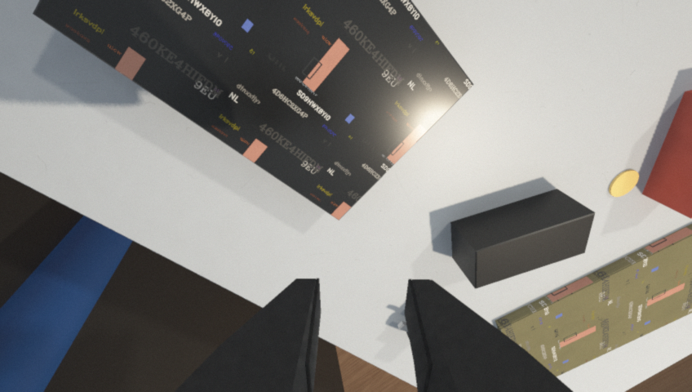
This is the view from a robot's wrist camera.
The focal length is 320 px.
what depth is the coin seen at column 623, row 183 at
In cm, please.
~25.8 centimetres
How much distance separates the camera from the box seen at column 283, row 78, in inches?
~5.7 inches
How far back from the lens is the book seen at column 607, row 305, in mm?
~335 millimetres
